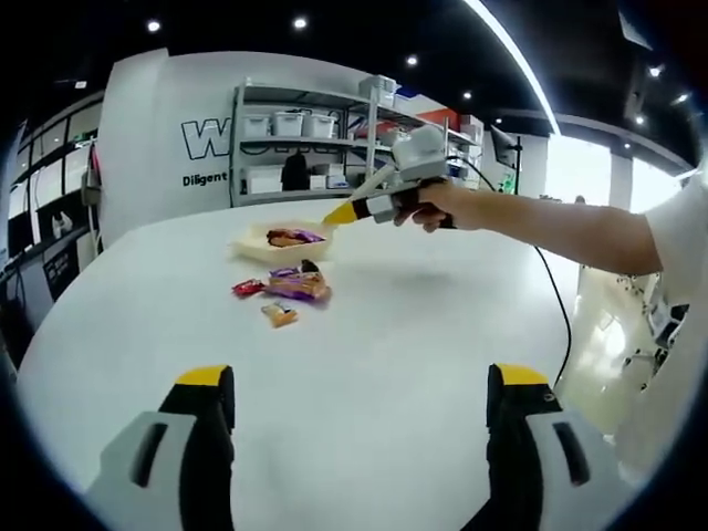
> What distance is the point at (528, 374) from the camera at?
A: 0.08 meters
B: 0.03 meters
C: 0.05 meters
A: 0.08 meters
> Is the distance from the camera to the point at (539, 310) smaller than the distance from the camera to the point at (476, 178)?
A: Yes
B: No
A: Yes
> As seen in the photo, which lies farther from the camera: the point at (470, 83) or the point at (449, 362)?
A: the point at (449, 362)
B: the point at (470, 83)
B: the point at (470, 83)
> How far apart, point to point, are the point at (449, 362) and the point at (539, 310)?
A: 0.14 meters
B: 0.21 meters
B: 0.21 meters
> What's the length of the vector from the point at (332, 193) to the point at (476, 178)?
A: 6.44 meters
B: 3.38 meters
B: 3.38 meters
> Could you check if the point at (332, 193) is closer to the camera than 5 meters?
A: Yes
B: No
A: Yes
> Guess how far the point at (528, 112) is from the lens.
A: 5.25 meters
B: 3.13 meters
C: 1.87 meters
B: 3.13 meters
